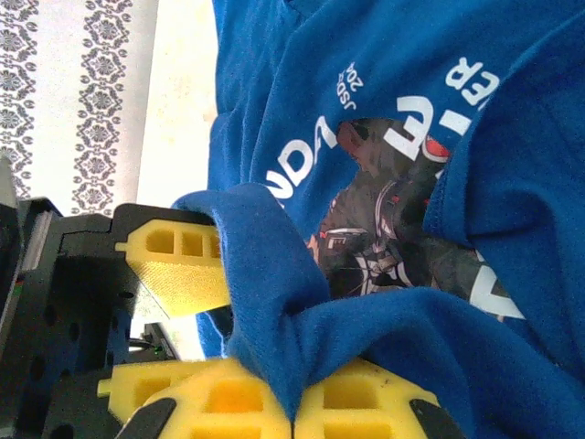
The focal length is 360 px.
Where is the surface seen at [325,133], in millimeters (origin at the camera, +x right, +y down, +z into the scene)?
(21, -56, 224)

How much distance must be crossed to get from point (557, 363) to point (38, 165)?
746 mm

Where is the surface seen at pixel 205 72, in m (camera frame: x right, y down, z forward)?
(-0.106, -0.182, 0.432)

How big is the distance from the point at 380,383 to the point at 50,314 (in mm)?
102

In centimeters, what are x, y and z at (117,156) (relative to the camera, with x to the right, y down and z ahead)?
(-33.7, -12.8, 68.6)

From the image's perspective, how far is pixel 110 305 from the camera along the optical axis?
148 millimetres

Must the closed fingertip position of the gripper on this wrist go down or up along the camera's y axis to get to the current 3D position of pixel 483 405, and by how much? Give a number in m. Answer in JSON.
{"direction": "down", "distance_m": 0.028}

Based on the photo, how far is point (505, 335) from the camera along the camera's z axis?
0.378ft

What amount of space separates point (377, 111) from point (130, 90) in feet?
2.01

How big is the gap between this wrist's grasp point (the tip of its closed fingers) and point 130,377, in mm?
49

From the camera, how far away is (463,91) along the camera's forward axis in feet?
0.52

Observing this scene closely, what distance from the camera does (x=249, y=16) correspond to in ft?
1.07

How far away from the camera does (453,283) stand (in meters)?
0.16

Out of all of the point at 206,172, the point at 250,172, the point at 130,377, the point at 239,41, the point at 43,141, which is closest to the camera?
the point at 130,377

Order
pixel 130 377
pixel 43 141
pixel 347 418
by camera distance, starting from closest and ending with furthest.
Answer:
pixel 347 418
pixel 130 377
pixel 43 141

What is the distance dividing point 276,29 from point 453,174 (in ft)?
0.62

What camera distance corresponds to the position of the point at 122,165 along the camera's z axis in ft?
2.28

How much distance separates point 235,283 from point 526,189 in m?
0.11

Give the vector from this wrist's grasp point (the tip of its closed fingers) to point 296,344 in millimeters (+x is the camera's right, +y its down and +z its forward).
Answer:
(0, -10, -19)

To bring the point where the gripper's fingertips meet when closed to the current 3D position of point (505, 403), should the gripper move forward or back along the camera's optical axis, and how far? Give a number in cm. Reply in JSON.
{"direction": "forward", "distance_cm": 2.5}

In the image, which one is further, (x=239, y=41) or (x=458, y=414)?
(x=239, y=41)

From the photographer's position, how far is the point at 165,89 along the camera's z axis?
55.8cm

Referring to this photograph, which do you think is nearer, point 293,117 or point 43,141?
point 293,117

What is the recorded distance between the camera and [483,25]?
0.494ft

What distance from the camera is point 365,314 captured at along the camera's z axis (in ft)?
0.27

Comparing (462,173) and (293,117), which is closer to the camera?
(462,173)

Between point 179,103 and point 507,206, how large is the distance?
0.47 metres
